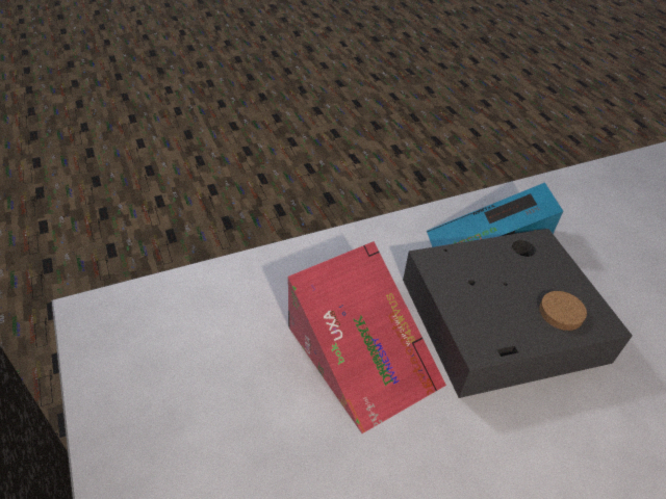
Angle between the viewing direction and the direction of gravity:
45 deg
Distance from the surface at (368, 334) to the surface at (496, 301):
5.3 inches
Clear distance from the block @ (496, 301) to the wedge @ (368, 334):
0.2 inches
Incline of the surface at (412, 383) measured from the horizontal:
30 deg
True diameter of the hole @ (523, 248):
1.0 inches
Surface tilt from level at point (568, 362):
90 deg
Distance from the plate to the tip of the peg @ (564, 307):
0.3 inches
